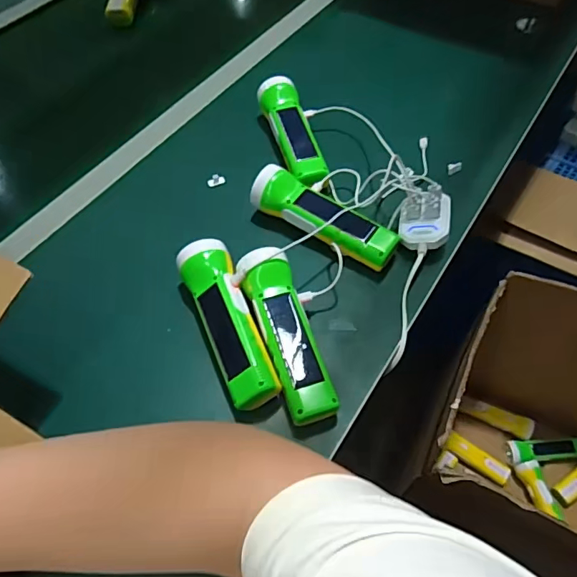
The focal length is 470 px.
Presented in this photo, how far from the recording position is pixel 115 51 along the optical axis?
80.2cm

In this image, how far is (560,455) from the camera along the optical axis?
41.84 inches

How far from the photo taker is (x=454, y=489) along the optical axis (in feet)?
2.482

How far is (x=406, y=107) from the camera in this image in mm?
778

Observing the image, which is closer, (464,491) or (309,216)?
(309,216)

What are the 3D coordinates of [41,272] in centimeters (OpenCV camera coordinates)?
(-25.8, -1.7, 49.4)

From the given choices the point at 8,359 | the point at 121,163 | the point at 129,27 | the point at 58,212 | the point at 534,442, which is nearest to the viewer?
the point at 8,359

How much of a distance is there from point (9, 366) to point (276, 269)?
26.7cm

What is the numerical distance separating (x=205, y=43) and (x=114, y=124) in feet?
0.764

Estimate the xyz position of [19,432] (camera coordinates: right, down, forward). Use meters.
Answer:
(-0.190, 0.102, 0.333)

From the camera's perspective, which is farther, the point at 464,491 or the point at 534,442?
the point at 534,442

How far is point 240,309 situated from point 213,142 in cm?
29.1

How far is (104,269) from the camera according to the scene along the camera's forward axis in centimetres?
52.5

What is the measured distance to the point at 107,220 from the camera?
0.552m

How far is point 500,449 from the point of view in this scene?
1114mm

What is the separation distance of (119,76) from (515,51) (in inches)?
26.03

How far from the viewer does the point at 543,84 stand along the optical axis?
26.88 inches

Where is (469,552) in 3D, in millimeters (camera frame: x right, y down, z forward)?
(75, 109, 196)

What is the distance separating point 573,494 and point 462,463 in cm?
24.6

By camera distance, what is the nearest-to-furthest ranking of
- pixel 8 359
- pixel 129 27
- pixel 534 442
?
pixel 8 359 < pixel 129 27 < pixel 534 442

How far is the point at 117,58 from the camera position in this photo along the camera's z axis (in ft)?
2.619

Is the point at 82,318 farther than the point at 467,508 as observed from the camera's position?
No

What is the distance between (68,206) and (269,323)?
30.6 centimetres
